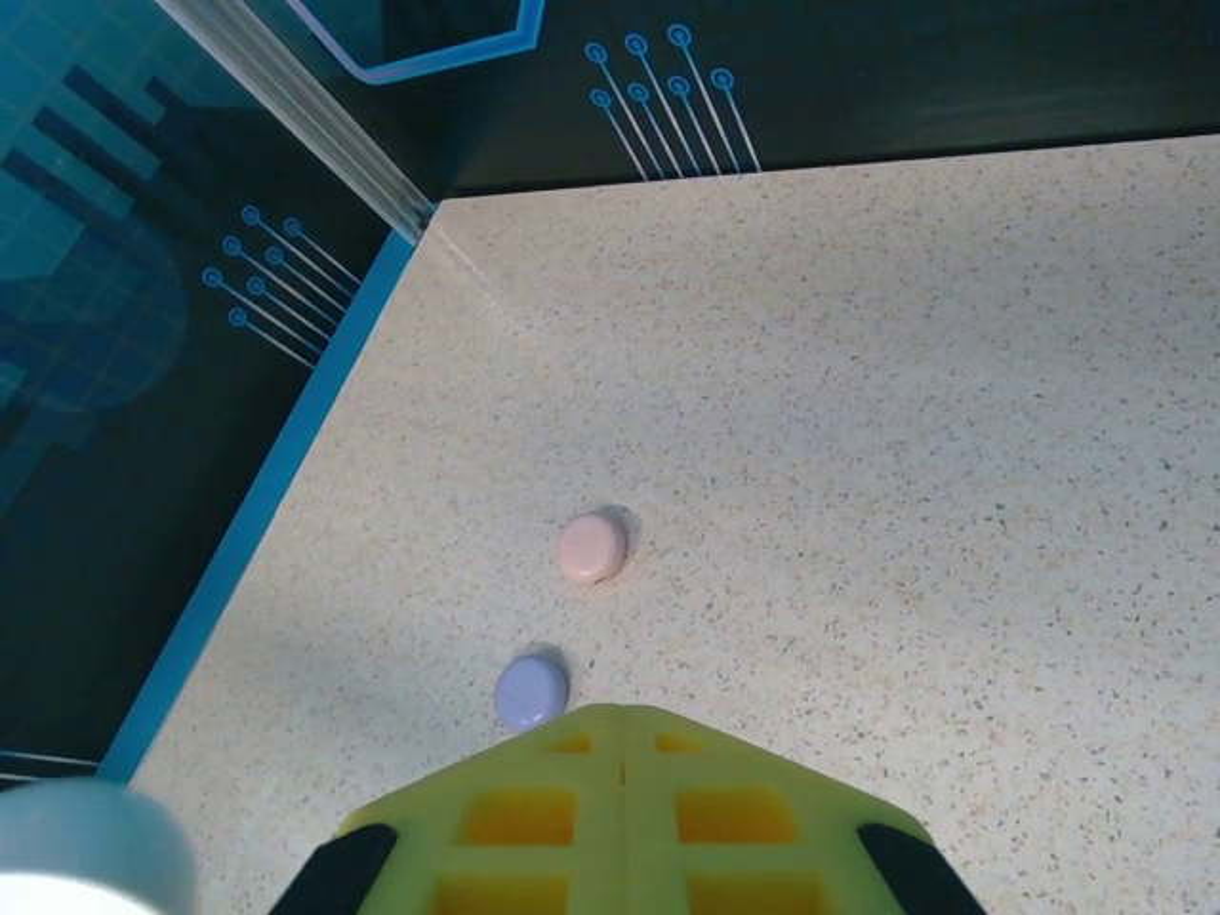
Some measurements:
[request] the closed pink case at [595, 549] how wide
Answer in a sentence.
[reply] It's about 4.9 centimeters across.
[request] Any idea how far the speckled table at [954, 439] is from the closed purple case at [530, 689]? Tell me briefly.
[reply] Just about 29.7 centimeters.
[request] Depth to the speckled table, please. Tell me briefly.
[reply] Approximately 42.8 centimeters.
